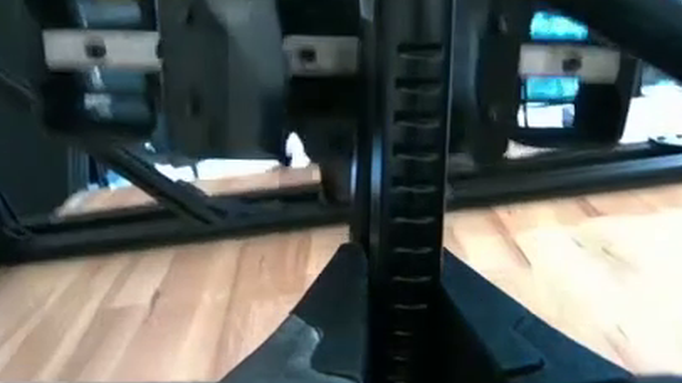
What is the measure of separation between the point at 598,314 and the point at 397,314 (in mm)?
323

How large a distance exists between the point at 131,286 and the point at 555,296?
34.1cm

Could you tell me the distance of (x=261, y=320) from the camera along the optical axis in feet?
1.317

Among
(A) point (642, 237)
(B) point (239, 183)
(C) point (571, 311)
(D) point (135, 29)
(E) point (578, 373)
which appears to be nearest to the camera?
(E) point (578, 373)

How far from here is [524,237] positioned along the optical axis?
463 millimetres

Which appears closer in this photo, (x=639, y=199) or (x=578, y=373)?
(x=578, y=373)

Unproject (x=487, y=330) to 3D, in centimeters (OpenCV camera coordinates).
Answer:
(1.9, 1.7, 6.9)

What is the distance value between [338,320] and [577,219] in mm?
457

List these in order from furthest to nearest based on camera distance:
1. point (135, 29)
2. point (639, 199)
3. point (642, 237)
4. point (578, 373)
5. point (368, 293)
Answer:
point (639, 199), point (642, 237), point (135, 29), point (368, 293), point (578, 373)

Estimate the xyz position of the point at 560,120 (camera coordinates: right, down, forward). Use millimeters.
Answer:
(72, -24, 178)

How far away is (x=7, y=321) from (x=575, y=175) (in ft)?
1.707

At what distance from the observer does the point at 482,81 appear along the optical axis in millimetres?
149

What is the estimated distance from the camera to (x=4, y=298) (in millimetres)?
480

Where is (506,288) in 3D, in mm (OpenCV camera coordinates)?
(121, 70, 400)

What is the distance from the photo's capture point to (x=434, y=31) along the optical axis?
78 mm

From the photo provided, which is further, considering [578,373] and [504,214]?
[504,214]

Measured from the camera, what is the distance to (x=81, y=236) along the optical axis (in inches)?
21.38

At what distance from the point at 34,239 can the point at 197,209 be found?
6.89 inches

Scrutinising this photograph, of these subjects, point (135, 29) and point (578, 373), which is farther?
point (135, 29)

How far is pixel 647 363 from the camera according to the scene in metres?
0.314

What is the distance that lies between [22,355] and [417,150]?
0.418m

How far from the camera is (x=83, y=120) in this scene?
0.550 ft

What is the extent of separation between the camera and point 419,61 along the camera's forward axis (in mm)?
79
